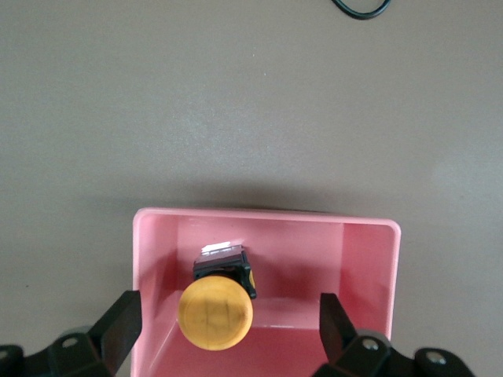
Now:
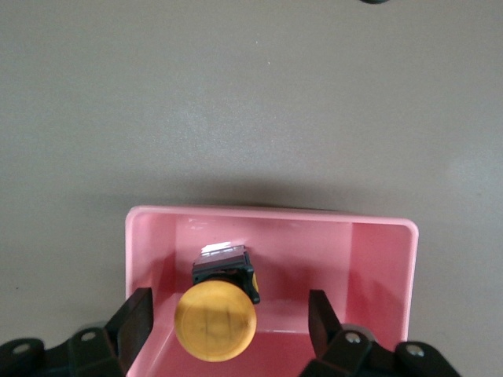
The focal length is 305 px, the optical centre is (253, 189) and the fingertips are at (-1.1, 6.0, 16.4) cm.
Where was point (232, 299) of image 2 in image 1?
[231, 293]
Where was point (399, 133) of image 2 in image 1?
[387, 139]
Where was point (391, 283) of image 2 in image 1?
[377, 279]
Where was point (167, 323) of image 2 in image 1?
[169, 317]
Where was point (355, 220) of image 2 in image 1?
[346, 221]
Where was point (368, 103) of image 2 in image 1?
[357, 111]
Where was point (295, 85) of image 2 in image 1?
[289, 95]
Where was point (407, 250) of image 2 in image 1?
[391, 248]
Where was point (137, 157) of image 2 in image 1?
[141, 162]
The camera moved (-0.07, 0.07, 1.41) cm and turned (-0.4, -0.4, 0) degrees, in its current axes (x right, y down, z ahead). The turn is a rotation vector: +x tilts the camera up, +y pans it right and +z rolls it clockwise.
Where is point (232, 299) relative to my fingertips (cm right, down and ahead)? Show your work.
Same point in image 1: (231, 293)
Lens distortion: small
With the camera's turn undone = (231, 293) rotated by (0.4, 0.4, 0) degrees = (233, 291)
Parallax in y = 291 - 299 = -8 px, too small to triangulate
Depth by eye: about 13.9 cm
Right of the camera = (x - centre x) * depth / focal length = (232 - 253) * 13.9 / 305 = -1.0 cm
Down from the camera = (y - centre y) * depth / focal length = (299 - 189) * 13.9 / 305 = 5.0 cm
From the fingertips = (right, down, depth) - fingertips = (-1.0, 5.0, 13.9) - (-1.1, 6.0, 16.4) = (0.1, -1.0, -2.5) cm
If I closed now, would that point be between the fingertips? maybe
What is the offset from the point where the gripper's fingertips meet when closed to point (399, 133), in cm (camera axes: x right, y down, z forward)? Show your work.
Same point in image 1: (387, 139)
Lens distortion: small
With the camera's turn undone = (387, 139) rotated by (0.4, 0.4, 0) degrees = (390, 137)
Parallax in x = 390 - 399 = -9 px, too small to triangulate
Depth by eye: about 21.6 cm
Right of the camera = (x - centre x) * depth / focal length = (399 - 253) * 21.6 / 305 = 10.3 cm
Down from the camera = (y - centre y) * depth / focal length = (133 - 189) * 21.6 / 305 = -4.0 cm
From the fingertips = (right, down, depth) - fingertips = (10.3, -4.0, 21.6) - (-1.1, 6.0, 16.4) = (11.4, -10.0, 5.2) cm
If I closed now, would that point be between the fingertips? no
